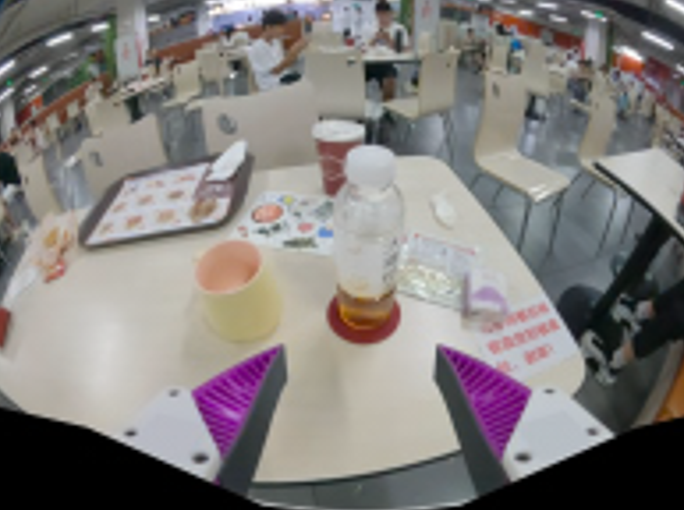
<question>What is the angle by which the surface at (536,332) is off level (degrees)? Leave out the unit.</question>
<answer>1</answer>
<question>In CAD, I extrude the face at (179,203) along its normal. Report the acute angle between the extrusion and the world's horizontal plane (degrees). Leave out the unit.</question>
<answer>90</answer>
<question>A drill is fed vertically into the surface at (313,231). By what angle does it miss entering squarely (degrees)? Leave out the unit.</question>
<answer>0</answer>
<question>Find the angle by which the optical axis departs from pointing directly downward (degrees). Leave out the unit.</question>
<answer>46</answer>
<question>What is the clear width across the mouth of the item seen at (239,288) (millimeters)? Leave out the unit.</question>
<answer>78</answer>
